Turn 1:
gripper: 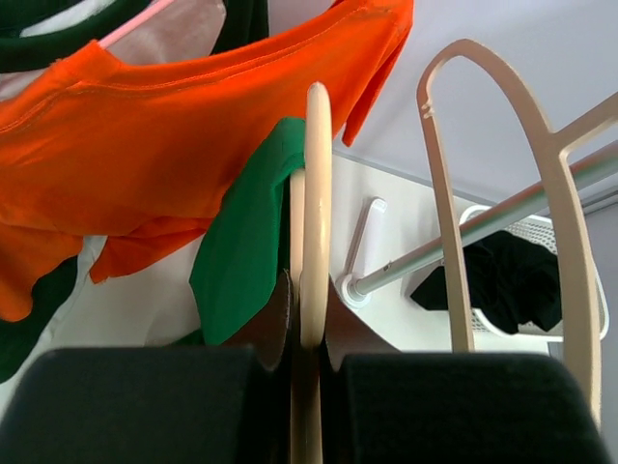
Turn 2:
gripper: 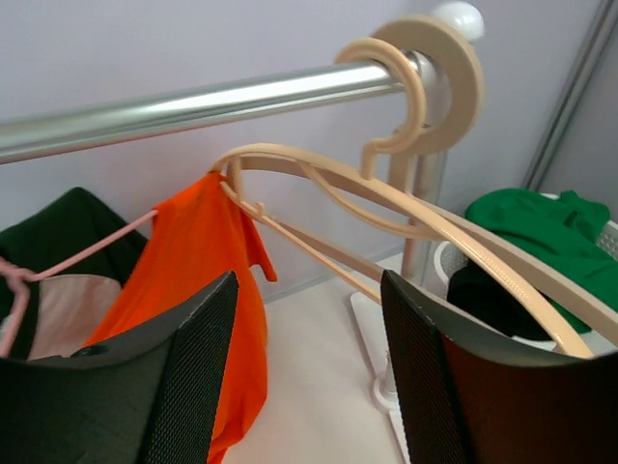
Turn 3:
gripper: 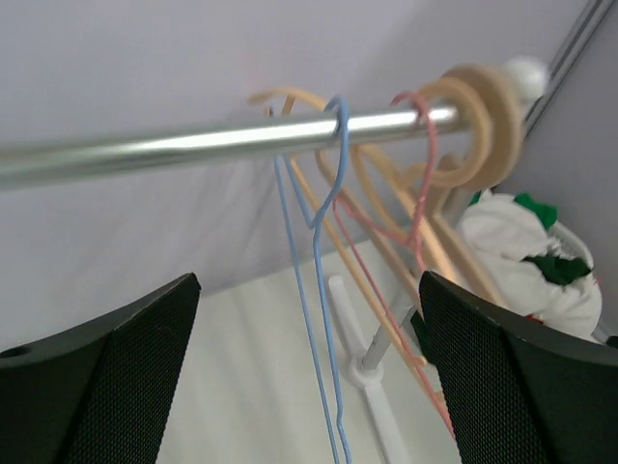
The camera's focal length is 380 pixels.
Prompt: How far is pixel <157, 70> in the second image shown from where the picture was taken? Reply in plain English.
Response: Maybe 39.5 cm.

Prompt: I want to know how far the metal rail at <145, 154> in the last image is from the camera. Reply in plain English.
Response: It's 16.6 cm away.

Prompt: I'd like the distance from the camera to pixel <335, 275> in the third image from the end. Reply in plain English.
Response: Roughly 62.1 cm from the viewpoint.

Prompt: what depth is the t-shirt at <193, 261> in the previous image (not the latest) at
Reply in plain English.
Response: About 37.8 cm from the camera.

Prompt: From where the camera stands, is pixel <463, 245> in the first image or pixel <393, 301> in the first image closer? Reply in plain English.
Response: It's pixel <463, 245> in the first image.

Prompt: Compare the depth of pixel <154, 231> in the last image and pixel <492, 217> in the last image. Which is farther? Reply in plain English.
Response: The farther one is pixel <492, 217> in the last image.

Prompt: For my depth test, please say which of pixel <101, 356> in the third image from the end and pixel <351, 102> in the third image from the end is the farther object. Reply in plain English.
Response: It would be pixel <351, 102> in the third image from the end.

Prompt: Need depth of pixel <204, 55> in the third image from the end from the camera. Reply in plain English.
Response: Looks like 42.9 cm.

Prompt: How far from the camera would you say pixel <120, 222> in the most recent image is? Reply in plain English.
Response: Roughly 49.7 cm from the viewpoint.

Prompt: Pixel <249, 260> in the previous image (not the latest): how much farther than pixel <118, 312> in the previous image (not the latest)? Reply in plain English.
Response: Depth difference is 20.8 cm.

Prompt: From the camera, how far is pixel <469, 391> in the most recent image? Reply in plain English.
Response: I'd estimate 10.4 cm.

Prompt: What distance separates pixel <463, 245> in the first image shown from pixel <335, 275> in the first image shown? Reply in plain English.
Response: My estimate is 26.8 cm.

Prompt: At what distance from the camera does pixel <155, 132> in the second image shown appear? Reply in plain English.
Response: Maybe 18.4 cm.

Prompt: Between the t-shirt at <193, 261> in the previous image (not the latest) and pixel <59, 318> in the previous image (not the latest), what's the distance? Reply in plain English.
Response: About 14.5 cm apart.

